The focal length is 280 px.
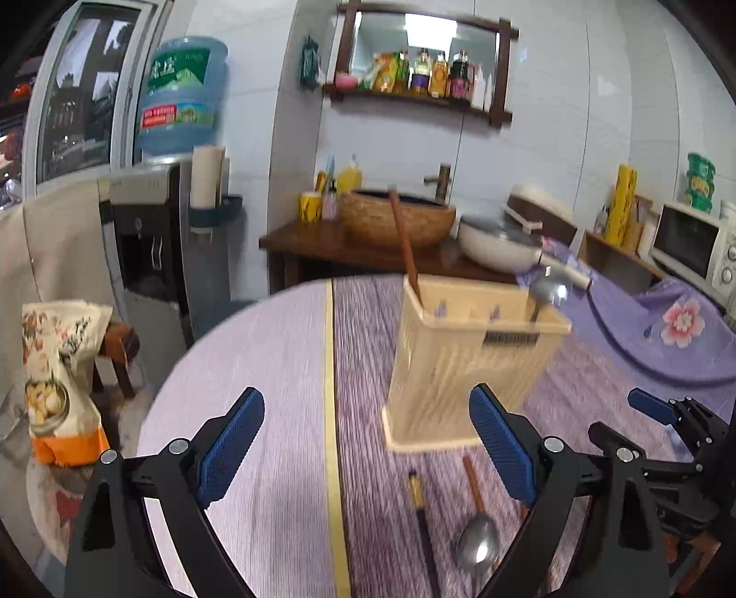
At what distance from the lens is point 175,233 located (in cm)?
61.6

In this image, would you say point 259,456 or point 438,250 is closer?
point 259,456

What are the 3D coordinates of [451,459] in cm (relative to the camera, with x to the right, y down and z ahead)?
(8.4, 15.0, 24.6)

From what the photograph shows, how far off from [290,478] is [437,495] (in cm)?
13.2

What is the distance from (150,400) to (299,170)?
91.0 centimetres

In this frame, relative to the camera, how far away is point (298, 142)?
87.2cm

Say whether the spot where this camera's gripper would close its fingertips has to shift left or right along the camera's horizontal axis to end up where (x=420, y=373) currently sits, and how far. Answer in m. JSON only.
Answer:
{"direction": "right", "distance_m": 0.038}

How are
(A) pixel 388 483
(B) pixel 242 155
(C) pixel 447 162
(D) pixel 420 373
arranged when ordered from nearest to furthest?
(D) pixel 420 373 → (A) pixel 388 483 → (B) pixel 242 155 → (C) pixel 447 162

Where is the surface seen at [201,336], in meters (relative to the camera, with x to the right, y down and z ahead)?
(-0.507, 0.080, 0.754)

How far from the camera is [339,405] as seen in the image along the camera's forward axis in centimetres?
29.6

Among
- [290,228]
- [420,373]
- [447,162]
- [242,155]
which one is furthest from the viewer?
[447,162]

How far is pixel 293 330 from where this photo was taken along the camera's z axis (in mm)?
400

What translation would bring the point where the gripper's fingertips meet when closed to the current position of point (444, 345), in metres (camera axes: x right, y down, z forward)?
(0.051, -0.011, 0.053)

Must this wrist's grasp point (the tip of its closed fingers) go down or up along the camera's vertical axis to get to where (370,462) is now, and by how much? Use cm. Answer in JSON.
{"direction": "down", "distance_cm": 10.9}

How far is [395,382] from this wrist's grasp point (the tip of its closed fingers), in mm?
128

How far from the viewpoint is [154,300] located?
699 mm

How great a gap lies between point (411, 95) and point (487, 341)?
104.1 cm

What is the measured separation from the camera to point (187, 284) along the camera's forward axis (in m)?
0.713

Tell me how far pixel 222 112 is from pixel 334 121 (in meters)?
0.488

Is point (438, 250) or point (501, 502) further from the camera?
point (438, 250)

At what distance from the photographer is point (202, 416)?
24.7 centimetres

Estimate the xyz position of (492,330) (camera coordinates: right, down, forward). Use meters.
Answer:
(0.086, 0.014, 0.181)

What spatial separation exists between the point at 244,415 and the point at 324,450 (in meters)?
0.181

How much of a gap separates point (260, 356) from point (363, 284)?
269 millimetres

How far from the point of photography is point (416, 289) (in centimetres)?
22.6

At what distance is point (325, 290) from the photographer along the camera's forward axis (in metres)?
0.514
